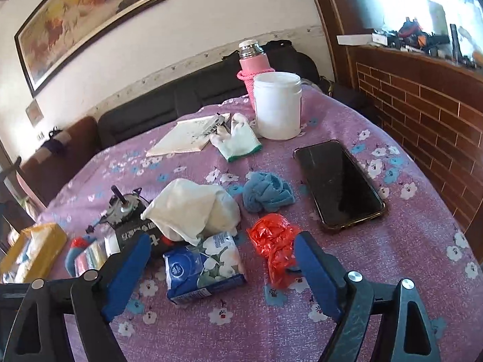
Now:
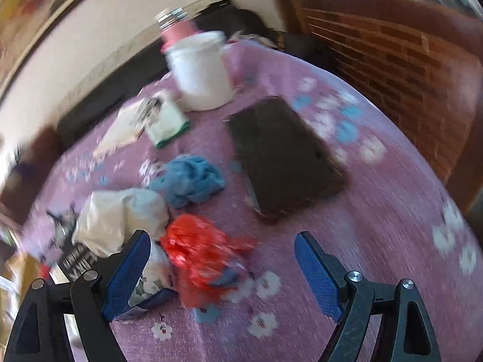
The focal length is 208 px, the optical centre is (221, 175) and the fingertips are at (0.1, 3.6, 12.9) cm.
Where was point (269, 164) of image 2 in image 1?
[332, 190]
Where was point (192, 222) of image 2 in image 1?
[281, 219]
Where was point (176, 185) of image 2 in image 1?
[259, 192]
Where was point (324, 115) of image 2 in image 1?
[376, 162]
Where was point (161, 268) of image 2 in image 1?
[240, 256]
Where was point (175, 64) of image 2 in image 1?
[255, 94]
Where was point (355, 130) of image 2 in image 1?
[397, 174]
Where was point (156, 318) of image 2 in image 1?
[216, 304]
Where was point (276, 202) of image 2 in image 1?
[338, 219]
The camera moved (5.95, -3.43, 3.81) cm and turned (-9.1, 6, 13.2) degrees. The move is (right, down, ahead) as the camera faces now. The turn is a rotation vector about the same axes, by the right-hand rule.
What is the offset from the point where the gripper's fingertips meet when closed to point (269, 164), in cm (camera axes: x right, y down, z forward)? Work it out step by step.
Match in image 1: (332, 190)
Lens distortion: too large to triangulate
Estimated depth ≈ 19.3 cm
Right of the camera = (x - centre x) × depth / focal length = (269 - 221) × 19.3 / 208 = 4.5 cm
Down from the camera = (y - centre y) × depth / focal length = (164 - 175) × 19.3 / 208 = -1.0 cm
From the fingertips = (right, down, depth) - fingertips = (4.5, -1.0, 19.3) - (0.1, 3.6, 12.9) = (4.4, -4.6, 6.4) cm
If I closed now, would that point be between the fingertips? no
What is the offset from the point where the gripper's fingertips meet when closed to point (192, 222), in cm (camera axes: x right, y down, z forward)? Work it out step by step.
Match in image 1: (281, 219)
Lens distortion: small
Corrected for the turn = (281, 219) rotated by (9.1, -6, -13.2) degrees = (262, 173)
Disparity in x = 262 - 192 = 70 px
Pixels from centre = 262 - 221 = 41 px
Depth = (focal length × move right - pixels from centre × move ahead) / disparity = (208 × 5.95 - 41 × 3.81) / 70 = (1237.6 - 156.21) / 70 = 1081.39 / 70 = 15.4 cm
Right of the camera = (x - centre x) × depth / focal length = (192 - 221) × 15.4 / 208 = -2.1 cm
Down from the camera = (y - centre y) × depth / focal length = (222 - 175) × 15.4 / 208 = 3.5 cm
From the fingertips = (right, down, depth) - fingertips = (-2.1, 3.5, 15.4) - (0.1, 3.6, 12.9) = (-2.2, -0.1, 2.5) cm
If I closed now, would that point be between the fingertips? no
